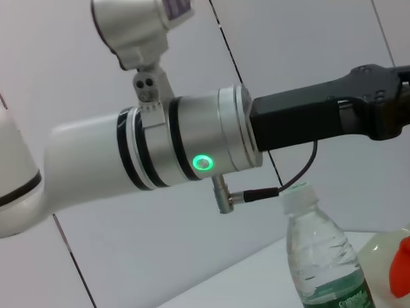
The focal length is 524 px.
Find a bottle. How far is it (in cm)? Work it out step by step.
Pixel: (336, 297)
Endpoints: (299, 296), (362, 272)
Size in the image = √((362 - 299)² + (296 - 272)²) = 67 px
Real size ≈ 5.8 cm
Distance = focal length × real size / size in the image = 524 × 5.8 / 67 = 45.4 cm
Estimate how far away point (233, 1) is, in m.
0.94
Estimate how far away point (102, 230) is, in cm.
89.4
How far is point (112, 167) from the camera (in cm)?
37.9
